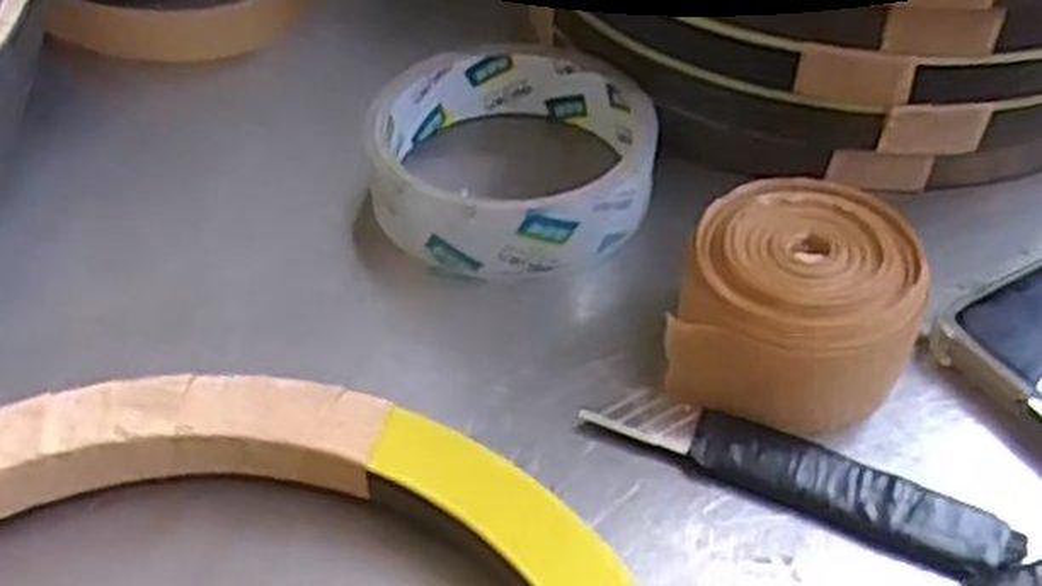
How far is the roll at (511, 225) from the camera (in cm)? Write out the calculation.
Opposite edges: (365, 147), (657, 147)
Actual span ≈ 9.1 cm
Span in pixels = 657 - 365 = 292 px
Focal length ≈ 1080 px
Distance = focal length · actual span / span in pixels = 1080 · 9.1 / 292 = 33.7 cm
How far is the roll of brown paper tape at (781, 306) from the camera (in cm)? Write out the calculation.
Opposite edges: (665, 321), (924, 319)
Actual span ≈ 6.7 cm
Span in pixels = √((924 - 665)² + (321 - 319)²) = 259 px
Distance = focal length · actual span / span in pixels = 1080 · 6.7 / 259 = 27.9 cm
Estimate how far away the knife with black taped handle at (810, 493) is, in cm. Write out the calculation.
Opposite edges: (597, 411), (991, 570)
Actual span ≈ 10.2 cm
Span in pixels = √((991 - 597)² + (570 - 411)²) = 425 px
Distance = focal length · actual span / span in pixels = 1080 · 10.2 / 425 = 25.9 cm
